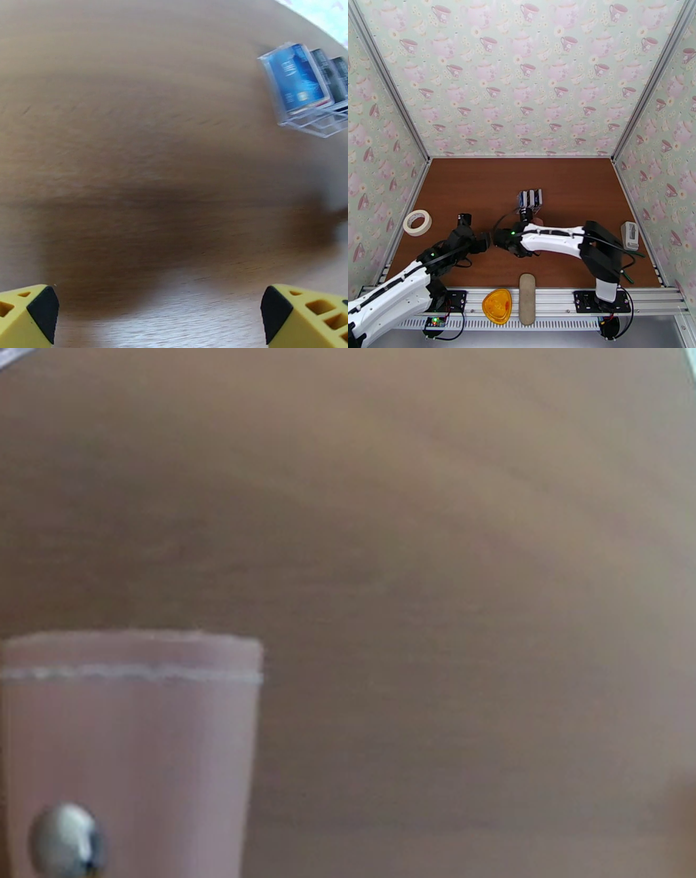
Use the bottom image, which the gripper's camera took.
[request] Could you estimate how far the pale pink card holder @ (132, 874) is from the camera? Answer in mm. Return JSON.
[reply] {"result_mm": 64}
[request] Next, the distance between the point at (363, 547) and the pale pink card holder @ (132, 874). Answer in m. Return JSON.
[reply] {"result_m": 0.199}
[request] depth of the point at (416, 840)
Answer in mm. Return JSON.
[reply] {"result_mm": 244}
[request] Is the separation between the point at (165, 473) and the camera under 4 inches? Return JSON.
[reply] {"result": false}
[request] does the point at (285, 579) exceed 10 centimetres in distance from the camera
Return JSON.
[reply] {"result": true}
